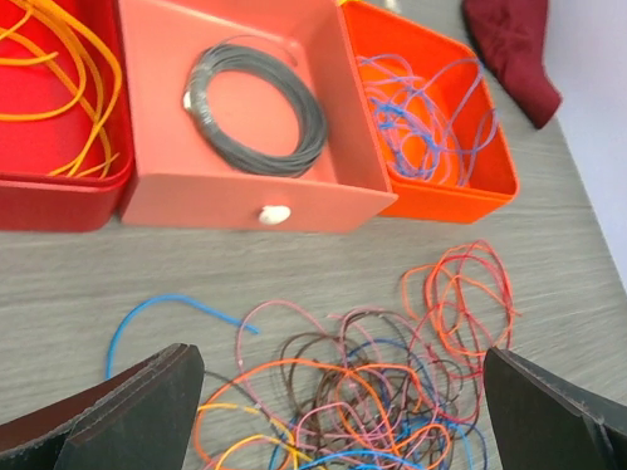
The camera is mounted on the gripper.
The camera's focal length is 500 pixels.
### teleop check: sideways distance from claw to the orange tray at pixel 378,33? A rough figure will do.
3 cm right to line up with the orange tray at pixel 378,33.

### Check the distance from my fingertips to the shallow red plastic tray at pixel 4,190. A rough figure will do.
Estimated at 20 cm.

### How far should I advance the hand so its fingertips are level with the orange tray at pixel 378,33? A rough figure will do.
Still 42 cm.

